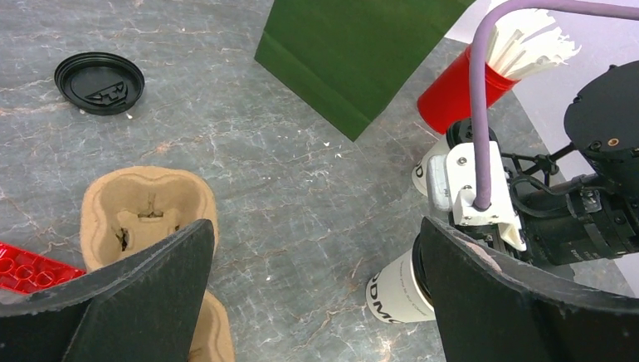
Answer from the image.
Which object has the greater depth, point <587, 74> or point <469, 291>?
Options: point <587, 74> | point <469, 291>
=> point <587, 74>
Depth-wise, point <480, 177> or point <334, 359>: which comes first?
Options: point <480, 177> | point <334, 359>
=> point <480, 177>
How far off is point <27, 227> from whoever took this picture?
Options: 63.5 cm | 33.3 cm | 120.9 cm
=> 33.3 cm
